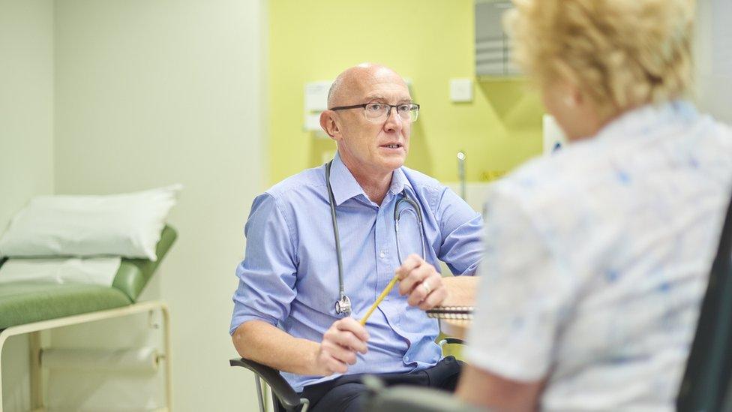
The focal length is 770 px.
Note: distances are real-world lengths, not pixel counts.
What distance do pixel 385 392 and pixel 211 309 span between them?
2.93 meters

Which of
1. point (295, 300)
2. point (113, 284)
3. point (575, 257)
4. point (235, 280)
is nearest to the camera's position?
point (575, 257)

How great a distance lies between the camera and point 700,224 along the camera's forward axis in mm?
819

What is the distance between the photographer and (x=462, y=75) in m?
3.79

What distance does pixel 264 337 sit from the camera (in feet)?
5.96

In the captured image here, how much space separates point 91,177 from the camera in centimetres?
378

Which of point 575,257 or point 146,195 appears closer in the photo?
point 575,257

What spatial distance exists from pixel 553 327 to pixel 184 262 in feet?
10.1

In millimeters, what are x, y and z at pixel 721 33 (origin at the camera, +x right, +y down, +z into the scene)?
(1464, -711, 3191)

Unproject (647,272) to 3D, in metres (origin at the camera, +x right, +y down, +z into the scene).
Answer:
(0.29, 0.07, 0.79)

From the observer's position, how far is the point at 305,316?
1.97m

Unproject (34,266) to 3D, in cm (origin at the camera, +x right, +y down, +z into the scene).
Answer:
(-136, 25, 318)

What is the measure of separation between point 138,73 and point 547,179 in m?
3.27

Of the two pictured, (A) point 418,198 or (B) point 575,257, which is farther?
(A) point 418,198

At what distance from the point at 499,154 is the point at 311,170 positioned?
1.78 meters

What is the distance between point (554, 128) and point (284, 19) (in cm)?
150

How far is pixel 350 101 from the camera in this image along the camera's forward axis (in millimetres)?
2184

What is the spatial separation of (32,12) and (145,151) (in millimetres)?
829

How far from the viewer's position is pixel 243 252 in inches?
142

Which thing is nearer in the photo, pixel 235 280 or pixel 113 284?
pixel 113 284

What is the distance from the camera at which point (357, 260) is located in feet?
6.57

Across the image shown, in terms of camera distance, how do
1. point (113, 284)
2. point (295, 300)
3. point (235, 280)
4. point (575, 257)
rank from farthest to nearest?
point (235, 280), point (113, 284), point (295, 300), point (575, 257)

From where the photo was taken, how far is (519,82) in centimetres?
365
